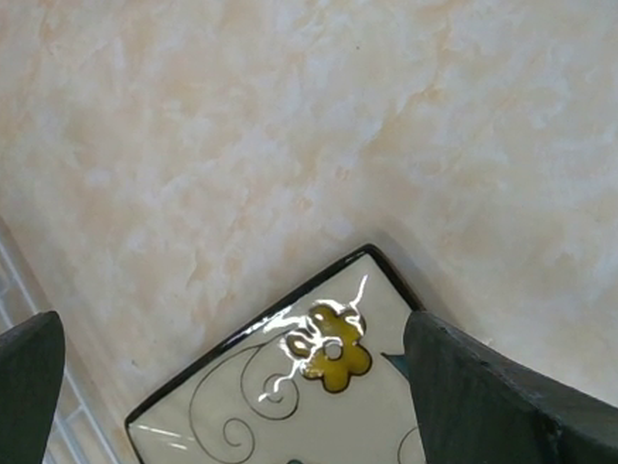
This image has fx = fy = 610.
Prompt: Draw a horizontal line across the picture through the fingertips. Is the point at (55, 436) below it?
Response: Yes.

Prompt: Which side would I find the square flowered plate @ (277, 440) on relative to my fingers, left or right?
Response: For the square flowered plate @ (277, 440), it's right.

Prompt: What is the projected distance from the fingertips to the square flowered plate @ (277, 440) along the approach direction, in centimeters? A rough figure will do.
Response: The square flowered plate @ (277, 440): 6 centimeters.

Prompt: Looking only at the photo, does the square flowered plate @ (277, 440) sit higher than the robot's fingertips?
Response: No.

